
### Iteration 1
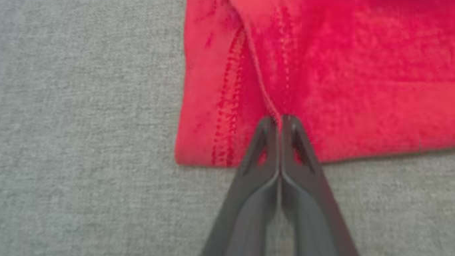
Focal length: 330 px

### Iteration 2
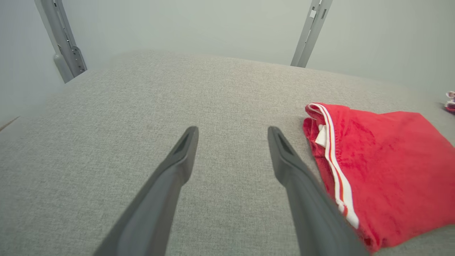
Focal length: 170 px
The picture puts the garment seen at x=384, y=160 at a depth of 0.20 m.
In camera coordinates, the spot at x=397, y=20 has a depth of 0.66 m.
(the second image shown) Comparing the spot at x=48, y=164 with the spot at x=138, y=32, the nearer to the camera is the spot at x=48, y=164.
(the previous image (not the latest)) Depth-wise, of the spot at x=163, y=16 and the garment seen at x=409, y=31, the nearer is the garment seen at x=409, y=31.
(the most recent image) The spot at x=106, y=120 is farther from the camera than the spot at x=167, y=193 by 0.16 m.
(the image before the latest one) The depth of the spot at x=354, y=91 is 0.10 m.
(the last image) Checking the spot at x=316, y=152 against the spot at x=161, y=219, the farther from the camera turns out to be the spot at x=316, y=152.
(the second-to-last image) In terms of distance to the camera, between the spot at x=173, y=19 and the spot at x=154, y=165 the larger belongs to the spot at x=173, y=19.
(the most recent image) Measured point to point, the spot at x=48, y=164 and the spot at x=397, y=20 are 1.11 m apart.
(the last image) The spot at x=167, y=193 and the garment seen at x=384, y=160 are 0.25 m apart.
